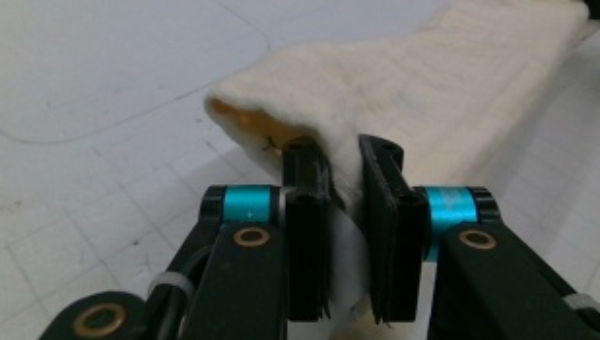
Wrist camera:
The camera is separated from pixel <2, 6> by 23cm.
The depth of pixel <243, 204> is 8cm.
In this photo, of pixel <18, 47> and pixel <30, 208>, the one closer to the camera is pixel <30, 208>.
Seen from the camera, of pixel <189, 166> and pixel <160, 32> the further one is pixel <160, 32>.
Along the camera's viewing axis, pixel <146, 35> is 23cm out.
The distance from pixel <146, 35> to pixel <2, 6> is 8cm.
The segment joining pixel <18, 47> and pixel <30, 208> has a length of 11cm.
